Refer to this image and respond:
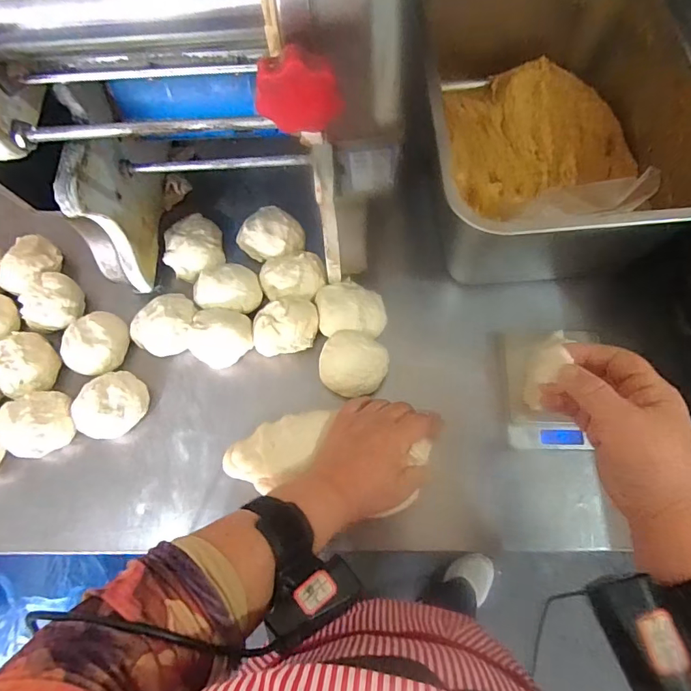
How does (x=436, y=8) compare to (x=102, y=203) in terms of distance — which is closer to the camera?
(x=102, y=203)

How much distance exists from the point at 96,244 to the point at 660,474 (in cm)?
51.9

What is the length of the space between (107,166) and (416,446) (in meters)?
0.39

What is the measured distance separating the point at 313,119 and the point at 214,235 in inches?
12.91

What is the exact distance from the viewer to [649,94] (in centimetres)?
50.6

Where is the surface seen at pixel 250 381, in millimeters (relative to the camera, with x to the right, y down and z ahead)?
(-105, 39, 522)

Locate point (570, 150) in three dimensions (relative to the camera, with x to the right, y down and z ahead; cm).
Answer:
(26.3, -22.8, 55.1)

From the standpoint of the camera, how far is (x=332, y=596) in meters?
0.33

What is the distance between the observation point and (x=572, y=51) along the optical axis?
603 mm

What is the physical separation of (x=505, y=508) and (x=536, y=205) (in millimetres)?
295

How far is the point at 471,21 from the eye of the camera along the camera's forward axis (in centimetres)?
57.3

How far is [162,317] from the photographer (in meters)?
0.51

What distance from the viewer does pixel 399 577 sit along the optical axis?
1.14m

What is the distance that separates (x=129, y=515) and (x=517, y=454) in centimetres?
39.5

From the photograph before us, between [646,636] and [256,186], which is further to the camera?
[256,186]

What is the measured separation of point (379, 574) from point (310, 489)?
0.88m

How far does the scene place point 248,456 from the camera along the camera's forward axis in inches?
17.15

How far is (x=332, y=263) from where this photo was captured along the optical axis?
0.49 metres

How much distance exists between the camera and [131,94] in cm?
43.8

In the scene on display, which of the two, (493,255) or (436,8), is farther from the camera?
(436,8)

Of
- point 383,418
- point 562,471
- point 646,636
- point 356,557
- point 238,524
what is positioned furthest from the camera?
point 356,557

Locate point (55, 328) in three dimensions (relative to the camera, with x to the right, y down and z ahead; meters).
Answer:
(-0.322, -0.019, 0.521)

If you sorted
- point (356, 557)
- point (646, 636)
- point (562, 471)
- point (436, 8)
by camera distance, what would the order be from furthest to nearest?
point (356, 557) → point (436, 8) → point (562, 471) → point (646, 636)
